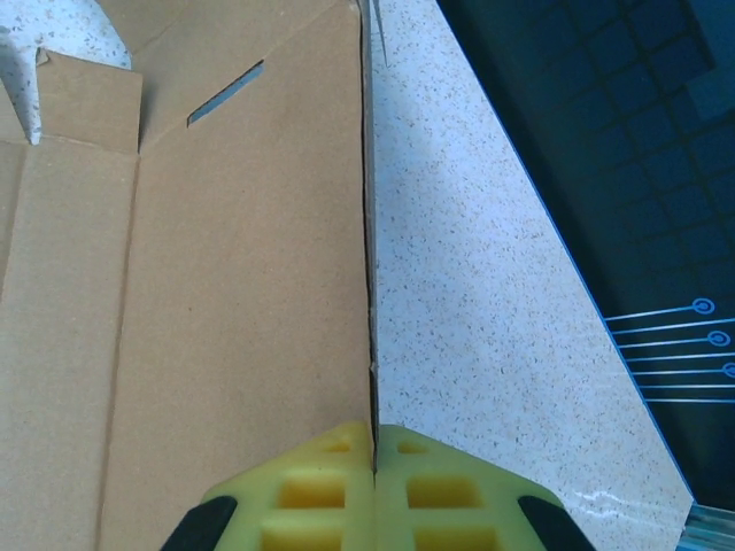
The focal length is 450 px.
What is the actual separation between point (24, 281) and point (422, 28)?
0.370m

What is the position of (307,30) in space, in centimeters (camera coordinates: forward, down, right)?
(16.3, -9.1, -2.3)

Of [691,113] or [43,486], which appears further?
[691,113]

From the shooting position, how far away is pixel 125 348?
0.722 ft

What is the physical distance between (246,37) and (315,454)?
0.179m

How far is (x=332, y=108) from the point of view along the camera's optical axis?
146mm

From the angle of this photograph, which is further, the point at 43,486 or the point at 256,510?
the point at 43,486

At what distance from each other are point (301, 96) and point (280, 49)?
0.029 meters

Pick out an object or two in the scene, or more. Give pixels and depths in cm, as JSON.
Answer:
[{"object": "upright cardboard panel", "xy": [231, 287], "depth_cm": 16.9}]

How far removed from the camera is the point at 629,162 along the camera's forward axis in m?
0.403

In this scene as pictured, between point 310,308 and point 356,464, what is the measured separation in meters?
0.071

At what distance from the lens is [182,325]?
0.616 ft

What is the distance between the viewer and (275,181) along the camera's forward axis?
16.1 centimetres

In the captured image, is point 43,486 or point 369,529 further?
point 43,486

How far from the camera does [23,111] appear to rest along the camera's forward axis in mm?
226

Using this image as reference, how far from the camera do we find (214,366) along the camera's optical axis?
0.550ft

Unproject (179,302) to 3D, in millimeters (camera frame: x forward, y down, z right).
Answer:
(193, 10, -81)

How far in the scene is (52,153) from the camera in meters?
0.227
